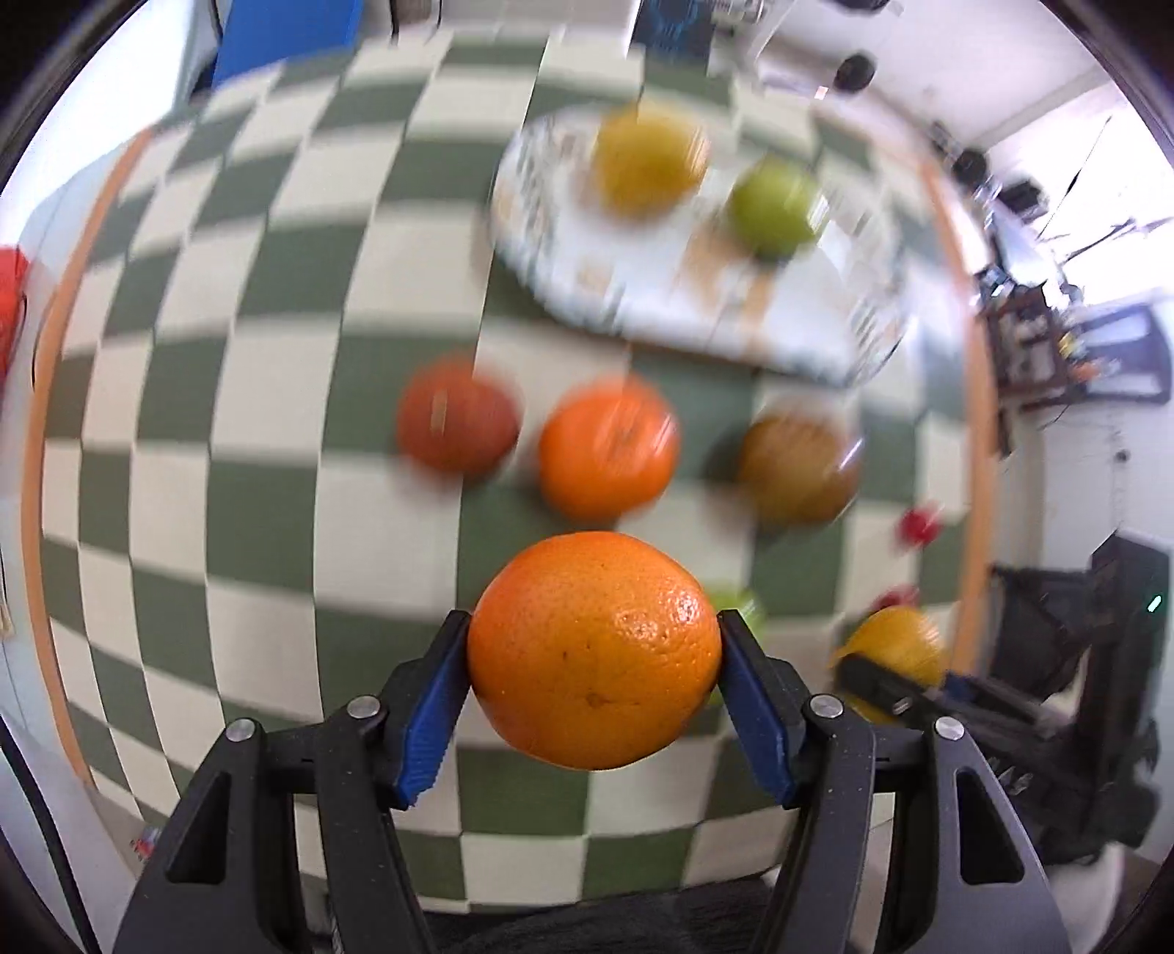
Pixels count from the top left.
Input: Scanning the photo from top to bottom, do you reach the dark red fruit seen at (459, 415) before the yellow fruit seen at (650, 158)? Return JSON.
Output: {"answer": "no"}
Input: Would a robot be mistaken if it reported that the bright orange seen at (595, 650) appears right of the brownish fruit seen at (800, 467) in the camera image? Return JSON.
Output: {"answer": "yes"}
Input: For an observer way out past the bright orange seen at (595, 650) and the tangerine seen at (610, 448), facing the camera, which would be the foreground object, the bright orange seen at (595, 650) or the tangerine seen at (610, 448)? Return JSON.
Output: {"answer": "the tangerine"}
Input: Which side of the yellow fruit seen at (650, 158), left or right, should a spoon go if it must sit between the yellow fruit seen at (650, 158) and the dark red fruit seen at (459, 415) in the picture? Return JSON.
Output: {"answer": "left"}
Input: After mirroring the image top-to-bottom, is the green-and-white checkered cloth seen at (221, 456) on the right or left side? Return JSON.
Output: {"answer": "left"}
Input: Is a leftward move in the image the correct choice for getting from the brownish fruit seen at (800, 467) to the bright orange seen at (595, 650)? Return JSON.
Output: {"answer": "yes"}
